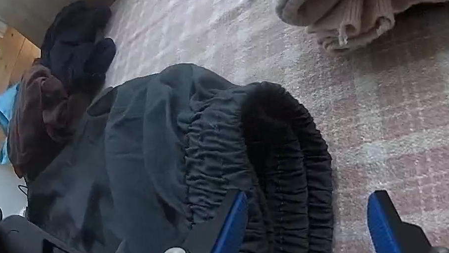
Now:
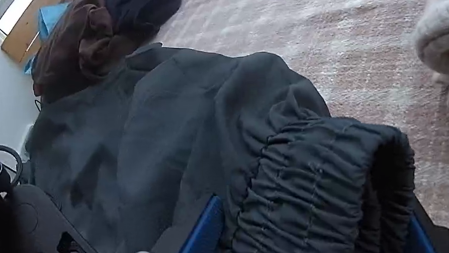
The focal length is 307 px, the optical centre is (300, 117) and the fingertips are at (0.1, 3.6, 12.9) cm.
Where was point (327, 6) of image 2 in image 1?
[228, 6]
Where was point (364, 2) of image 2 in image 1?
out of view
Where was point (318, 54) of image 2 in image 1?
[230, 45]
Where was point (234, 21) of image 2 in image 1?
[164, 45]
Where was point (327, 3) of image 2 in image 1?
[227, 4]
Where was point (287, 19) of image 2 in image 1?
[201, 28]
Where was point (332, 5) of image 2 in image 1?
[231, 5]
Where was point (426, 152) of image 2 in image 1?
[318, 83]
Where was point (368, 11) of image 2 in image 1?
out of view
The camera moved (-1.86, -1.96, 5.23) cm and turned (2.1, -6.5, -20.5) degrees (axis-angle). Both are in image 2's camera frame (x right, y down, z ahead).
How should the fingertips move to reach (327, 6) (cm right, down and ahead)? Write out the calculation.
Same point in image 1: (228, 6)
Lens distortion: too large to triangulate
Depth by eye ≈ 20.4 cm
Right of the camera ≈ 1.9 cm
Down from the camera ≈ -7.8 cm
Offset = (right, down, depth) − fingertips = (1.9, -7.8, 20.4) − (0.1, 3.6, 12.9) = (1.8, -11.4, 7.5) cm
Between the fingers? no
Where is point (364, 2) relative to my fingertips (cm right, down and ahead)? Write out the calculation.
Same point in image 1: out of view, so can't triangulate
Depth by eye ≈ 18.8 cm
Right of the camera ≈ 4.1 cm
Down from the camera ≈ -7.5 cm
Offset = (right, down, depth) − fingertips = (4.1, -7.5, 18.8) − (0.1, 3.6, 12.9) = (4.0, -11.1, 5.9) cm
Between the fingers? no
